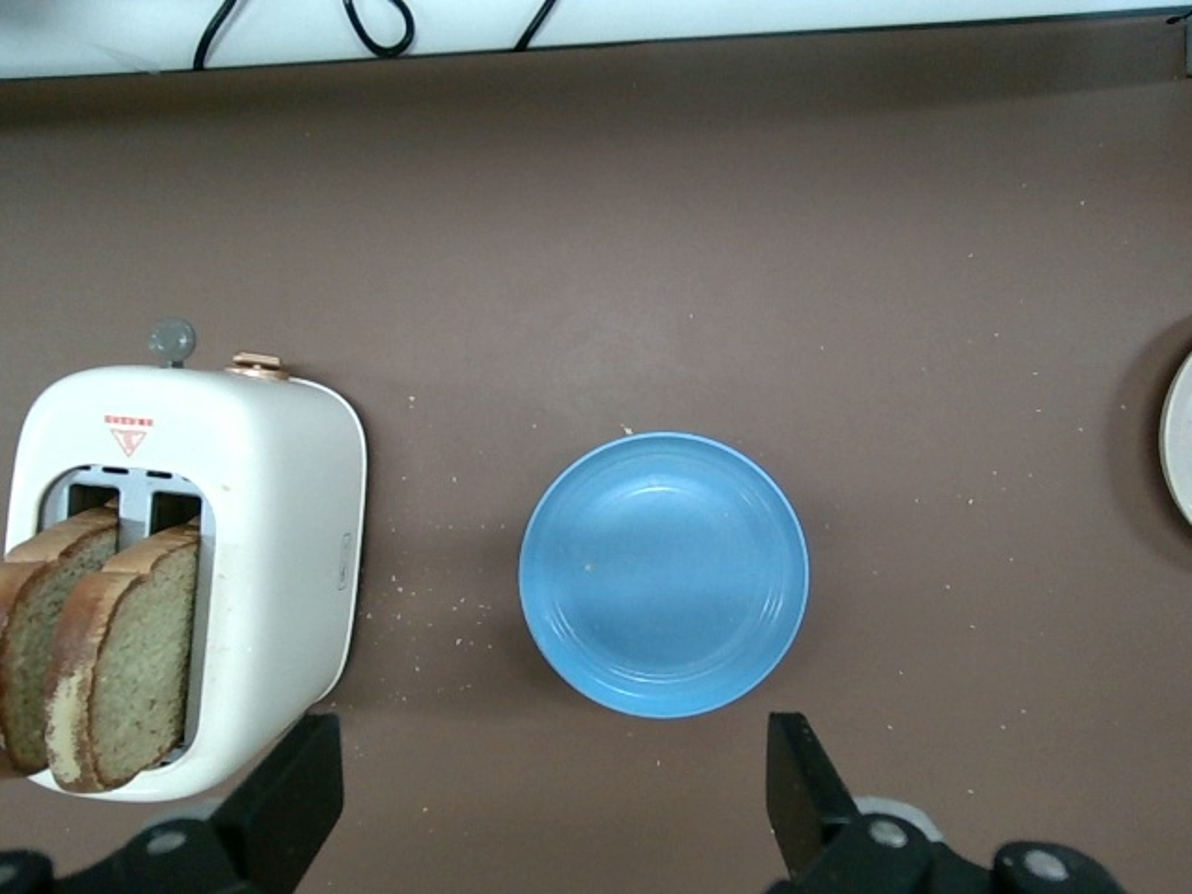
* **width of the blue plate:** 197 mm
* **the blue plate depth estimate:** 512 mm
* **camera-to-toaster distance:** 357 mm
